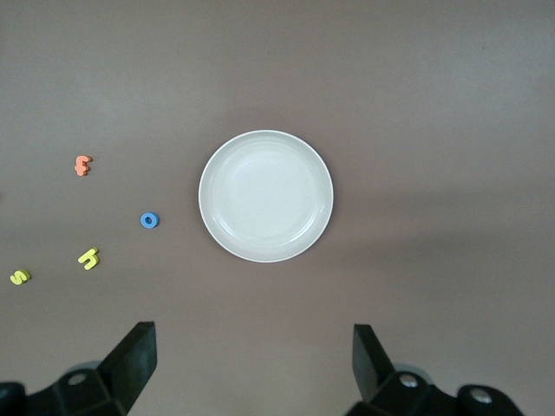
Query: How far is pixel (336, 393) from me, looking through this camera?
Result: About 23.3 in.
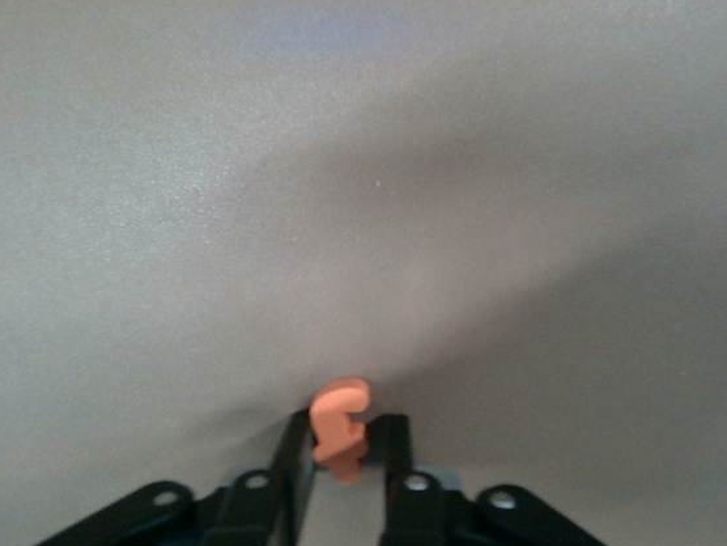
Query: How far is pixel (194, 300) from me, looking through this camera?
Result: About 6.0 in.
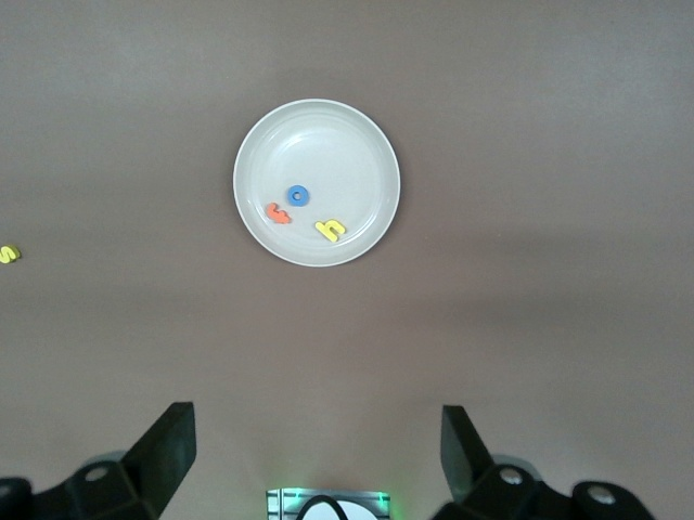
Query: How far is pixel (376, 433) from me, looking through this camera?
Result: About 24.7 in.
